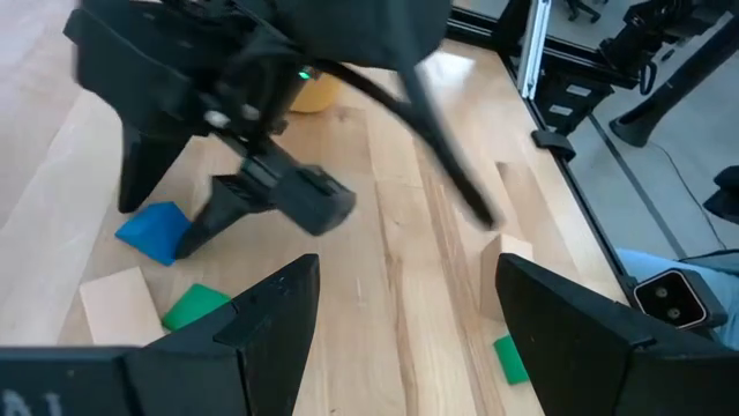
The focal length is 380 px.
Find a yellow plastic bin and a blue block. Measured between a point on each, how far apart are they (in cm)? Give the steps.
Yellow plastic bin: pixel (319, 93), depth ~ 32.3 cm
Blue block: pixel (152, 231), depth ~ 21.9 cm
Gap in the image plane ~ 14.2 cm
Depth gap = 32.3 - 21.9 = 10.4 cm
Distance = sqrt(gap in the image plane**2 + depth gap**2) = sqrt(14.2**2 + 10.4**2) = 17.6 cm
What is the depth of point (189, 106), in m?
0.150
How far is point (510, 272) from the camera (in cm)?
9.8
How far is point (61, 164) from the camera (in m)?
0.241
